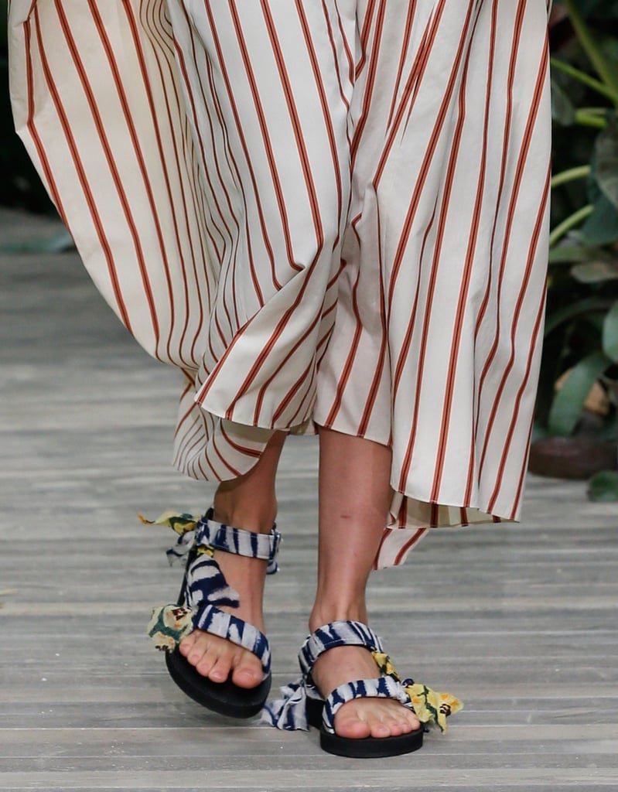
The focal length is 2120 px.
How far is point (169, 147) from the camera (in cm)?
224.4
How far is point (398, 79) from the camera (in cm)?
210.2
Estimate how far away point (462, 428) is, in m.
2.134
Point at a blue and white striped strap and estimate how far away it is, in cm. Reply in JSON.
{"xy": [362, 693], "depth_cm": 214.3}
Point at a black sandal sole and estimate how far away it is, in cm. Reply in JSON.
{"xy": [217, 690], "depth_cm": 218.3}
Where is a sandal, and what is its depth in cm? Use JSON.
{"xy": [209, 612], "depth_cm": 222.1}
